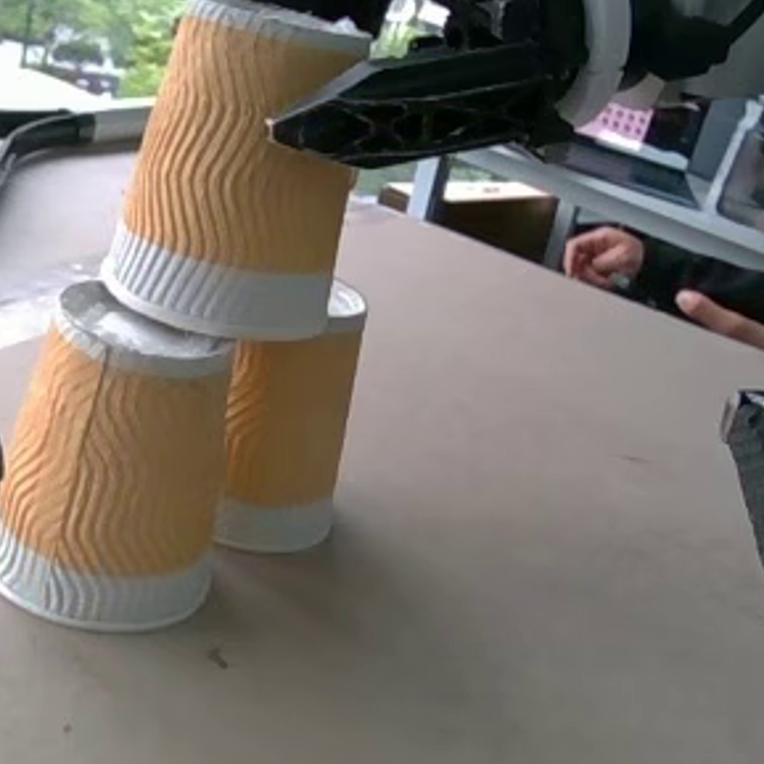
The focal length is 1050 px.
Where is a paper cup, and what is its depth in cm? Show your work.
Pixel: (114, 469)
Endpoints: (87, 628), (145, 322)
Size in the image = √((145 − 87)² + (628 − 322)²) = 311 px
Physical size ≈ 8.7 cm
Depth = focal length × physical size / size in the image = 1050 × 8.7 / 311 = 29.4 cm
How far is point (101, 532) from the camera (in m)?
0.291
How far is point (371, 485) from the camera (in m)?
0.416
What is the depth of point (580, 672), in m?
0.337
